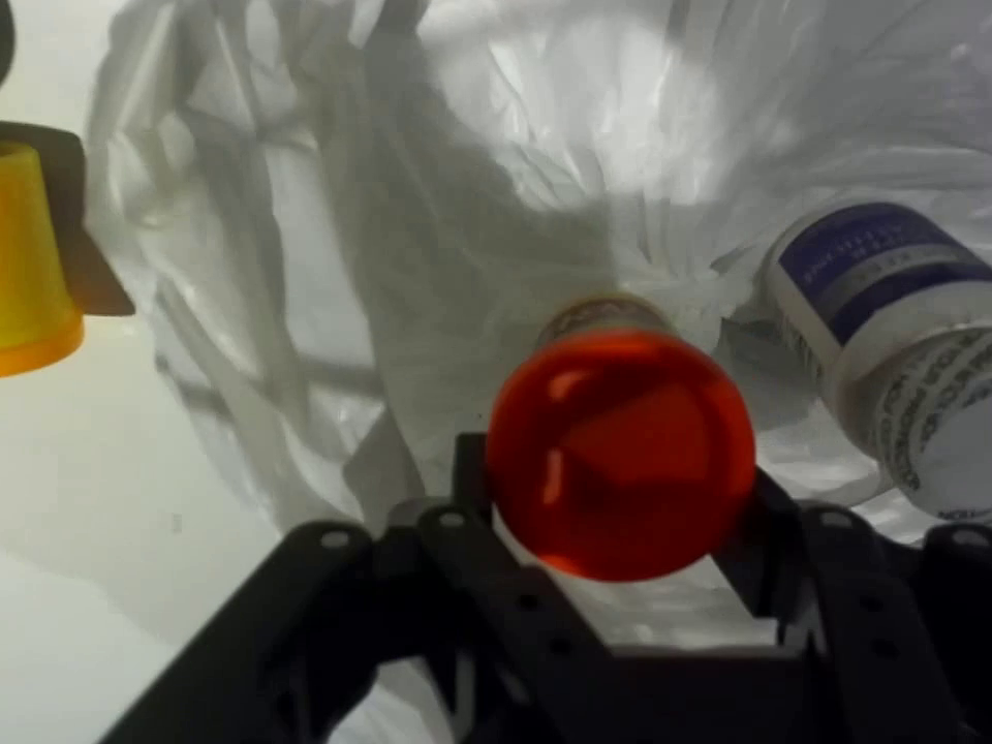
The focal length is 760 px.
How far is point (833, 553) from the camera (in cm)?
11.5
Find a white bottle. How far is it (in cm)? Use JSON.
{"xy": [920, 336], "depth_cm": 15.2}
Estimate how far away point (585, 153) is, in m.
0.201
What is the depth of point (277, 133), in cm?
19.8
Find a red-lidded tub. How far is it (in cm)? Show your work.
Position in the image: (620, 455)
Opposite edges: (486, 455), (754, 455)
Apparent span = 754 - 486 = 268 px
Real span ~ 5.1 cm
Distance from the camera = focal length * real span / apparent span = 760 * 5.1 / 268 = 14.5 cm
